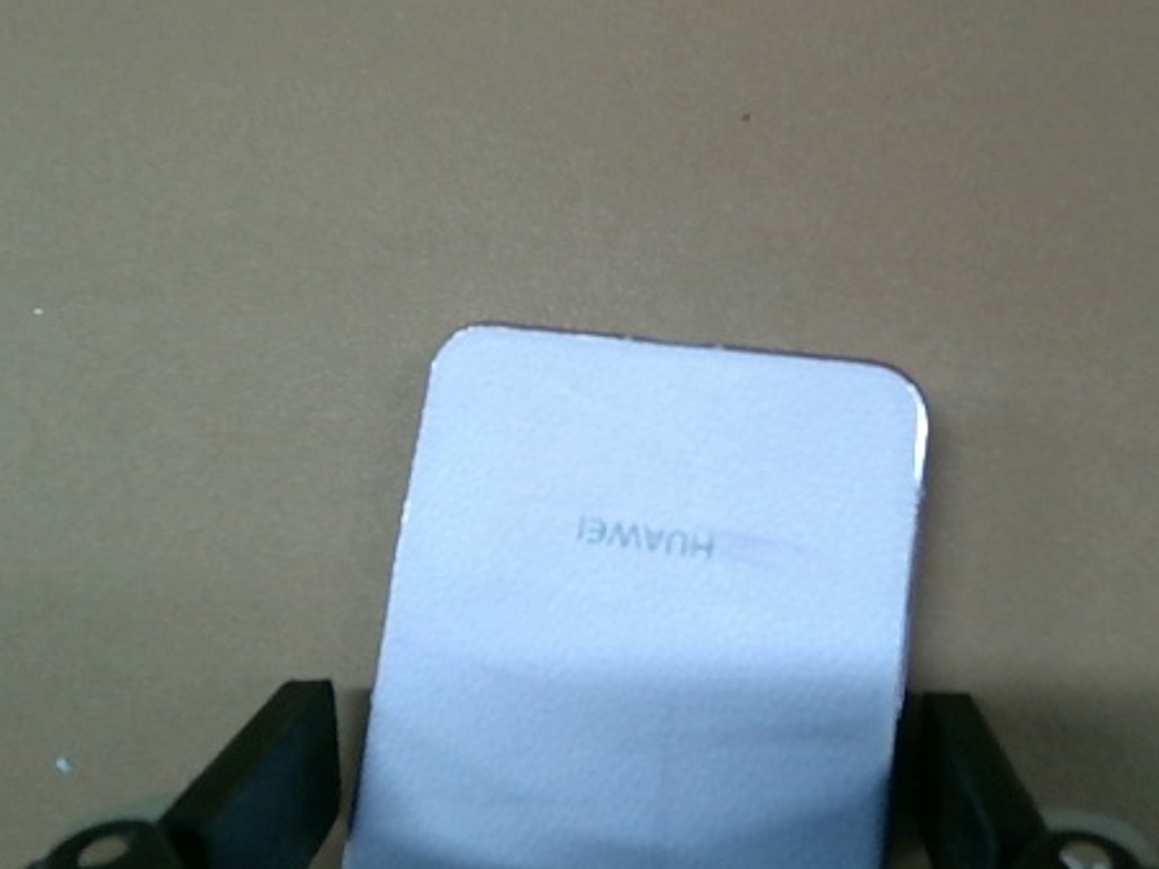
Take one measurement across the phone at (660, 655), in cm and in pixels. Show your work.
Real size ~ 7.6 cm
Edges: (384, 628), (906, 680)
Size in pixels = sqrt((906 - 384)**2 + (680 - 628)**2) = 525 px
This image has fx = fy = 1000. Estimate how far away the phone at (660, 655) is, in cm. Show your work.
Depth = focal length * real size / size in pixels = 1000 * 7.6 / 525 = 14.5 cm
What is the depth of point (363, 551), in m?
0.164
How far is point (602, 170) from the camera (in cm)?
17.5
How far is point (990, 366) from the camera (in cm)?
16.1
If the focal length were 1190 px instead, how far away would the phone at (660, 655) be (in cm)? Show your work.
Depth = focal length * real size / size in pixels = 1190 * 7.6 / 525 = 17.2 cm
